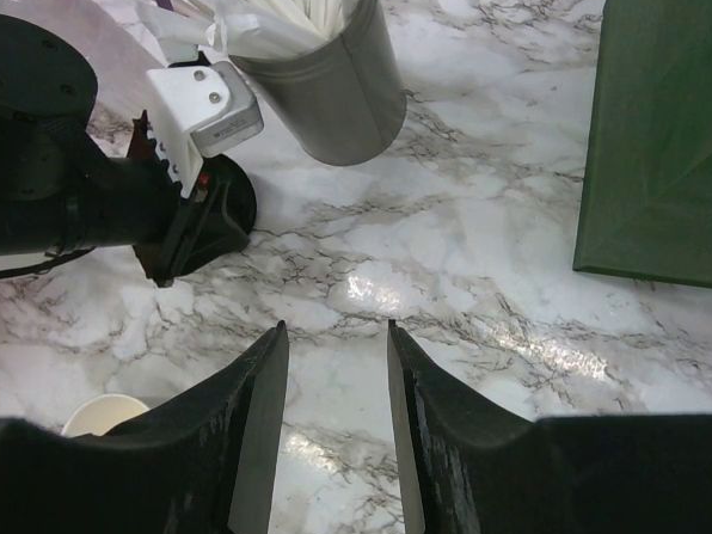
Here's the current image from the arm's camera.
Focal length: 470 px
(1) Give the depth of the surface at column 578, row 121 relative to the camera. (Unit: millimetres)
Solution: Roughly 379 mm
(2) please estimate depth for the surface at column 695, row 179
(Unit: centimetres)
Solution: Roughly 16.8 cm
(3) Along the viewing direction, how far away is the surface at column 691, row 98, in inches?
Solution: Roughly 6.7 in
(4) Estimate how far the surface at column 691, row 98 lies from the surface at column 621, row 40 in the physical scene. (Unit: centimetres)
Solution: Roughly 15.0 cm
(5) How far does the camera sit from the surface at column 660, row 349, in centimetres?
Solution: Roughly 33.7 cm
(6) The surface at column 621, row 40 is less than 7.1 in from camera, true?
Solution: No
